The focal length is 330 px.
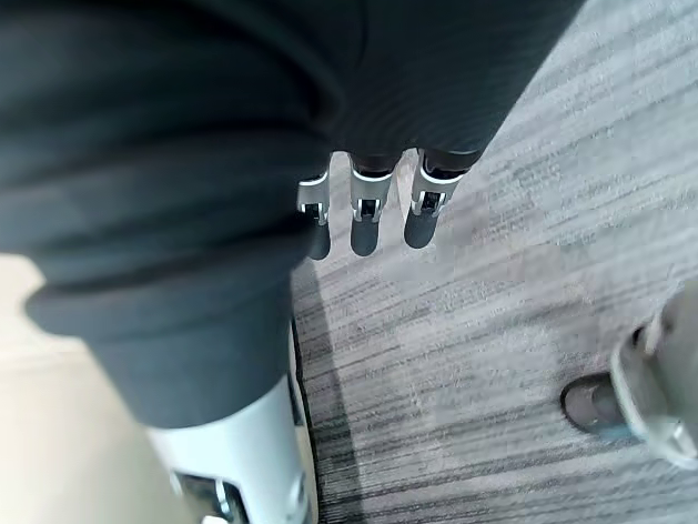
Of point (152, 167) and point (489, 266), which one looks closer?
point (152, 167)

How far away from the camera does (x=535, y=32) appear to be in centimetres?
6.3

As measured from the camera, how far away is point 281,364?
0.227 ft

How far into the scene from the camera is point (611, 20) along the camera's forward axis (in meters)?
0.47

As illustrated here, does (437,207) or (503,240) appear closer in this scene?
(437,207)

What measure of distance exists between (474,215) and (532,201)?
7.2 centimetres

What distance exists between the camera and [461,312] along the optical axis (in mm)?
457

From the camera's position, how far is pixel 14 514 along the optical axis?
0.630 ft

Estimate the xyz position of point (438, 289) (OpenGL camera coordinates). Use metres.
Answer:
(0.128, -0.039, -0.480)

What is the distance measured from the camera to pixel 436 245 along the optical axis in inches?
19.68

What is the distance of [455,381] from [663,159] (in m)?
0.36

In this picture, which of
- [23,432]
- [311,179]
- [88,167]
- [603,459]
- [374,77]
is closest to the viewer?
[88,167]

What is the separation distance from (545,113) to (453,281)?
10.34 inches

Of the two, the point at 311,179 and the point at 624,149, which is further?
the point at 624,149

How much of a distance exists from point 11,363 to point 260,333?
11.55 inches

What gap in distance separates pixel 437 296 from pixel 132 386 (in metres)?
0.45

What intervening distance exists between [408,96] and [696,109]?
0.53 metres

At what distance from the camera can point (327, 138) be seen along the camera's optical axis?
0.238 ft

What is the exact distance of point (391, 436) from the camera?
1.481ft

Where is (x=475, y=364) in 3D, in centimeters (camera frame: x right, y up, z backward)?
(16.3, -13.3, -43.3)

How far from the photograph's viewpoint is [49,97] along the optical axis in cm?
3.8

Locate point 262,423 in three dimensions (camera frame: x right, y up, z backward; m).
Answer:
(-0.017, -0.031, -0.063)

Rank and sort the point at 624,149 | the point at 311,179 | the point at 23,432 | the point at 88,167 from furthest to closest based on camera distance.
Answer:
1. the point at 624,149
2. the point at 23,432
3. the point at 311,179
4. the point at 88,167
